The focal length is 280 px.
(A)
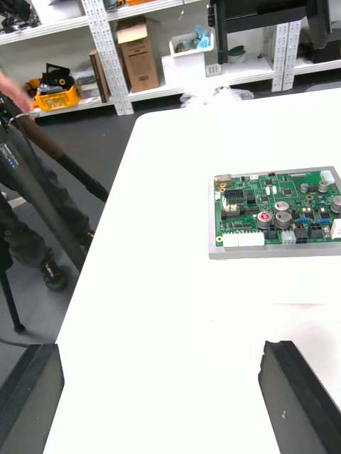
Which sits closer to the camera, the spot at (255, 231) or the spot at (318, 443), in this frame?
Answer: the spot at (318, 443)
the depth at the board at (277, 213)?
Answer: 36.6 cm
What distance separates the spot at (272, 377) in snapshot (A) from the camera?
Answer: 9.2 cm
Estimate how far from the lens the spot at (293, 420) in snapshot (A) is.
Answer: 7.6 cm
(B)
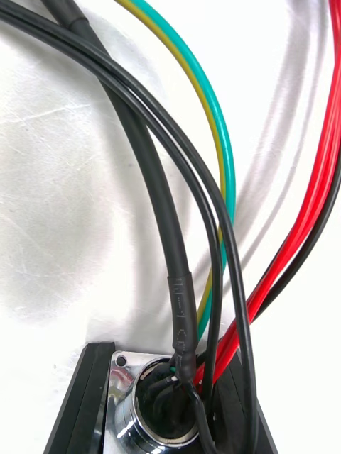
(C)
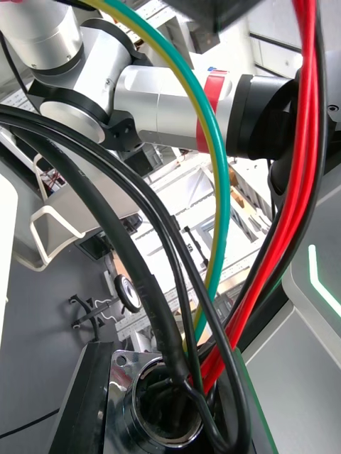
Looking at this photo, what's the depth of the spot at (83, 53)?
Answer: 32.3 cm
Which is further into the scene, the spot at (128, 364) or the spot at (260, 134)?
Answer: the spot at (260, 134)
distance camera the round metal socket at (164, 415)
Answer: 8.0 cm
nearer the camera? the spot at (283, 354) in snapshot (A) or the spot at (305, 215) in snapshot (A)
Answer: the spot at (283, 354) in snapshot (A)
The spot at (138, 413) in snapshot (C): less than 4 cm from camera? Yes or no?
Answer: no
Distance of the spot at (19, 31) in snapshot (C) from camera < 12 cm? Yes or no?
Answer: no
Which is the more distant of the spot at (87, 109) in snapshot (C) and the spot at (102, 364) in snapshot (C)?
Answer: the spot at (87, 109) in snapshot (C)
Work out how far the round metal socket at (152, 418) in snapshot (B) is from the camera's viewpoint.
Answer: 7.9 cm
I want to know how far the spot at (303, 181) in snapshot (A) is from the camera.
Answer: 41.6 cm
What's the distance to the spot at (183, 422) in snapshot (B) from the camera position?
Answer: 7.9 cm
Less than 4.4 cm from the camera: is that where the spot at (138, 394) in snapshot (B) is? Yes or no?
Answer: no
